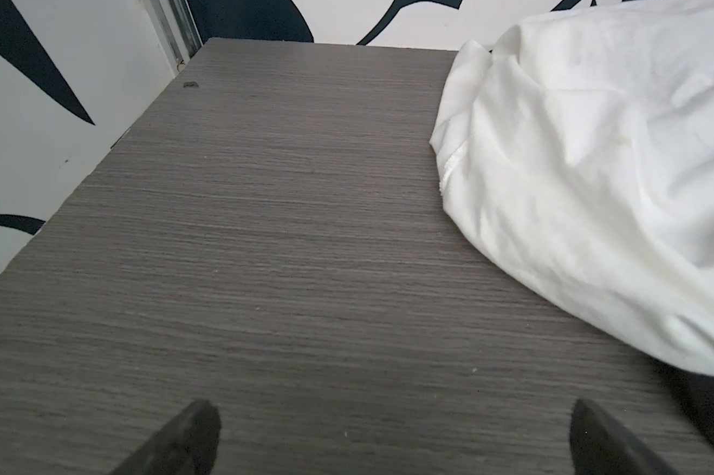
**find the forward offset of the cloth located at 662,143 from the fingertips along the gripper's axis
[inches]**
About 5 in.

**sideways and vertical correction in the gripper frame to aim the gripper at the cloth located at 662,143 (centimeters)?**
14 cm to the right / 4 cm up.

